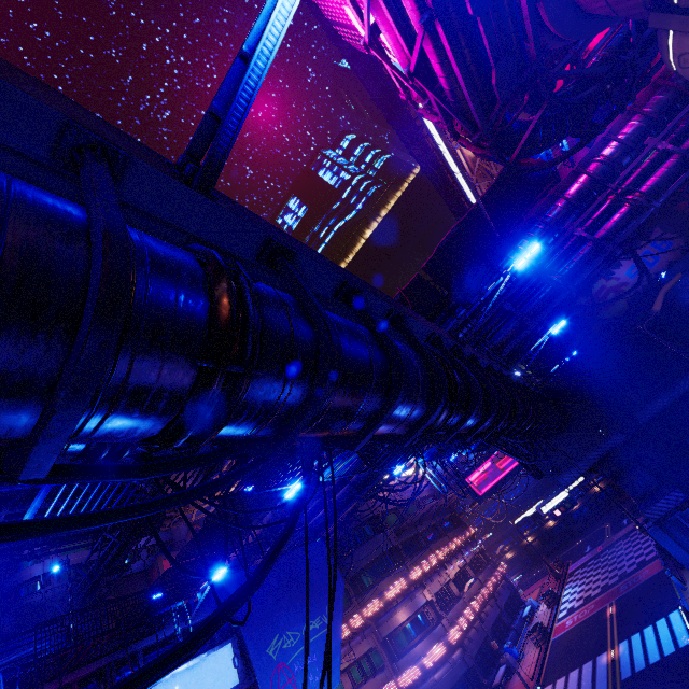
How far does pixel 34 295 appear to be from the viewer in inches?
70.8

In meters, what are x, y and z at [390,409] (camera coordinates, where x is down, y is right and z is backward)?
(0.86, 0.60, -4.55)

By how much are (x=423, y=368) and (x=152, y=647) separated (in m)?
16.7

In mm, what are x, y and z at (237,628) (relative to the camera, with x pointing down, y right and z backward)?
(12512, -4725, -15195)

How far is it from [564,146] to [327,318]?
20.5 metres

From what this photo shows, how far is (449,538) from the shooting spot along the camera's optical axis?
3797 cm

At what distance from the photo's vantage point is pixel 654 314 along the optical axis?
10836mm

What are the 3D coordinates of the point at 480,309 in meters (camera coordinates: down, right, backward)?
(-2.09, 8.14, -20.59)

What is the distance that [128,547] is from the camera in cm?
2566

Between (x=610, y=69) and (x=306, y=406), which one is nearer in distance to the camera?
(x=306, y=406)

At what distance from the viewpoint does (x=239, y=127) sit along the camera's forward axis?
3.31 m

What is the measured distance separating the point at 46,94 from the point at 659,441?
112 feet

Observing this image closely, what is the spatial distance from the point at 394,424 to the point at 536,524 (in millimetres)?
72690

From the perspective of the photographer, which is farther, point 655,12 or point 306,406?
point 655,12

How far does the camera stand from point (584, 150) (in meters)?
18.5

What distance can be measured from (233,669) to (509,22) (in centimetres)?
2377

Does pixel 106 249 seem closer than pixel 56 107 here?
Yes

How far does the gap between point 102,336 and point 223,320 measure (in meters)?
0.90

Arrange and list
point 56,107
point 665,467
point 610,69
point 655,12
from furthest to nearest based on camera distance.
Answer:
point 665,467 → point 610,69 → point 655,12 → point 56,107

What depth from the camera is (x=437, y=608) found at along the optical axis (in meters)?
28.3

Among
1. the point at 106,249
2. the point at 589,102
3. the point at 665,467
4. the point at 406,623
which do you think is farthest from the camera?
the point at 406,623

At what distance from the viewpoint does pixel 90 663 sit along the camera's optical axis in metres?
11.5

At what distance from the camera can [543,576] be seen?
4594 cm
